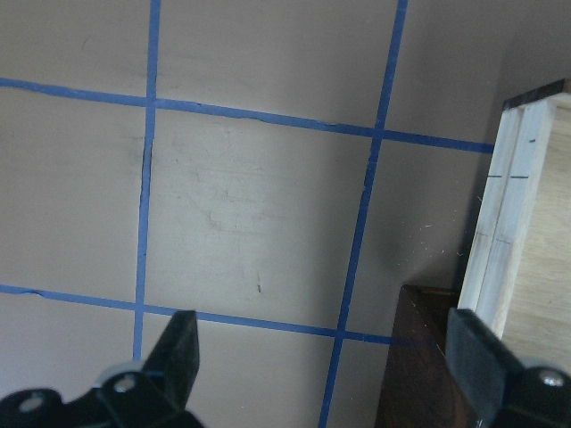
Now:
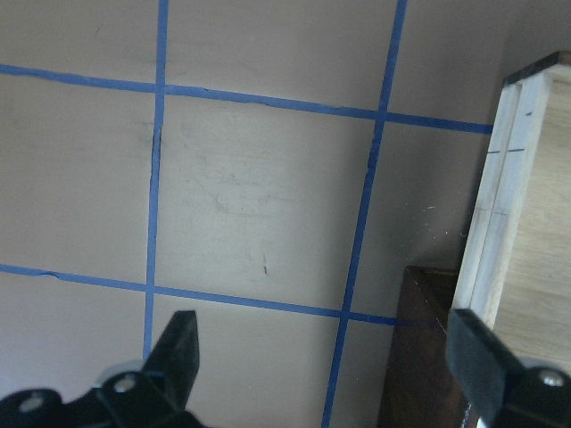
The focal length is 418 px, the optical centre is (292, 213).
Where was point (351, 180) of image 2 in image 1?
[348, 198]
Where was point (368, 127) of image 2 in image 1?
[364, 144]
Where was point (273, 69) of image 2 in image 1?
[268, 84]
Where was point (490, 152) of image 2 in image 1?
[490, 175]
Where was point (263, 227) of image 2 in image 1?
[257, 245]
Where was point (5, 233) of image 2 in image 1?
out of view
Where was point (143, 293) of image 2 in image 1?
[132, 312]
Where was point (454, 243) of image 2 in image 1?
[451, 262]
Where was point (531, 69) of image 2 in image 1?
[534, 95]
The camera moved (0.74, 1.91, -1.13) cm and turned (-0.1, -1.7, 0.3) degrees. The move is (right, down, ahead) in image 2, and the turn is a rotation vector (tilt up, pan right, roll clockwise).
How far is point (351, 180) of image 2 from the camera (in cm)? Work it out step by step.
Match in image 1: (348, 198)
Lens distortion: small
With the camera's turn undone = (348, 198) rotated by (0.1, 1.7, -0.3) degrees = (361, 197)
Shift in y = 197 − 180 = 17 px
Pixels from centre = 197 − 213 = -16 px
Depth = (focal length × move down − pixels from centre × move ahead) ÷ shift = (418 × 1.91 − (-16) × (-1.13)) ÷ 17 = (798.38 − 18.08) ÷ 17 = 780.3 ÷ 17 = 45.9 cm
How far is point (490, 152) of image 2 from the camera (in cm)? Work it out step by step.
Match in image 1: (490, 175)
Lens distortion: small
With the camera's turn undone = (490, 175) rotated by (0.1, 1.7, -0.3) degrees = (505, 173)
Shift in y = 173 − 152 = 21 px
Pixels from centre = 173 − 213 = -40 px
Depth = (focal length × move down − pixels from centre × move ahead) ÷ shift = (418 × 1.91 − (-40) × (-1.13)) ÷ 21 = (798.38 − 45.2) ÷ 21 = 753.18 ÷ 21 = 35.9 cm
